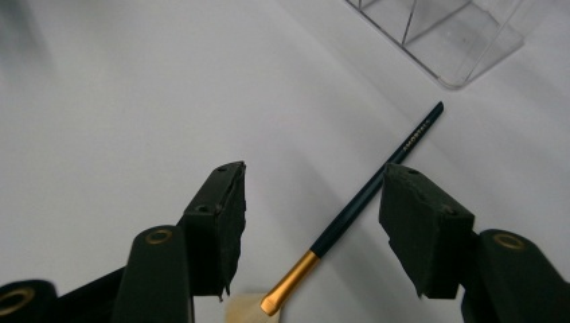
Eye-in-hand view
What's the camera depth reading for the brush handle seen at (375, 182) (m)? approx. 0.152 m
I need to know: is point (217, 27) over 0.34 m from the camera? no
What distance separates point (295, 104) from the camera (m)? approx. 0.179 m
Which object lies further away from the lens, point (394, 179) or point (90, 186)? point (90, 186)
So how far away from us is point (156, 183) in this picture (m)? approx. 0.176 m
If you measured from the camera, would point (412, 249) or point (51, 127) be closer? point (412, 249)
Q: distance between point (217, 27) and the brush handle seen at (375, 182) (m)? approx. 0.157 m
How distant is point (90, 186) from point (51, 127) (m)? approx. 0.063 m
